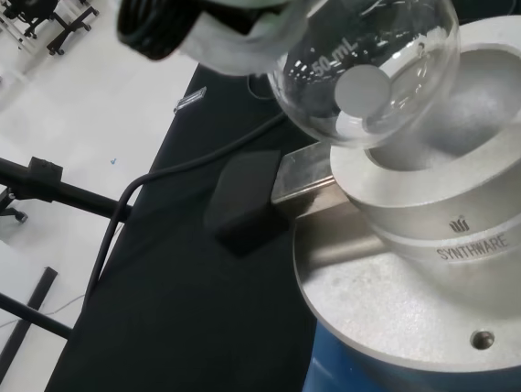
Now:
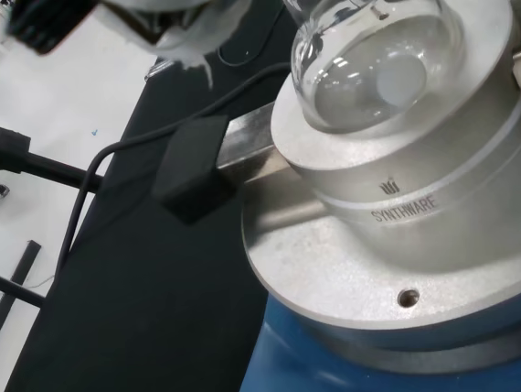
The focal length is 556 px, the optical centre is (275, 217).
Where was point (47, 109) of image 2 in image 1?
[67, 138]
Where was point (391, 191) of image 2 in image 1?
[461, 230]
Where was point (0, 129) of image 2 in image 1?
[33, 158]
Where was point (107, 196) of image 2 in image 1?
[136, 226]
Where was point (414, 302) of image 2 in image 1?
[488, 344]
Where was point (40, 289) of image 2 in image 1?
[58, 316]
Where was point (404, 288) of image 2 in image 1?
[476, 329]
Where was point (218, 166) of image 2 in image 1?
[273, 200]
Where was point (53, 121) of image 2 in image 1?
[73, 149]
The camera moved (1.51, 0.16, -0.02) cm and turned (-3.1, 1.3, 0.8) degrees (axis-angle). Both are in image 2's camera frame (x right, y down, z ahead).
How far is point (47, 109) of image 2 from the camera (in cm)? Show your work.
Match in image 1: (67, 138)
Lens distortion: small
With the camera's turn undone = (67, 138) rotated by (3.1, -1.3, -0.8) degrees = (49, 109)
Shift in x = 49 − 47 = 2 px, too small to triangulate
Depth ≈ 369.4 cm
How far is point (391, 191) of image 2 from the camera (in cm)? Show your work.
Match in image 1: (461, 230)
Lens distortion: small
With the camera's turn undone = (461, 230) rotated by (3.1, -1.3, -0.8) degrees = (447, 197)
Shift in x = 447 − 391 = 56 px
Pixels from centre = 447 − 275 = 172 px
Depth = (focal length × move right − pixels from centre × move ahead) ÷ shift = (556 × 1.51 − 172 × (-0.02)) ÷ 56 = (839.56 − (-3.44)) ÷ 56 = 843 ÷ 56 = 15.1 cm
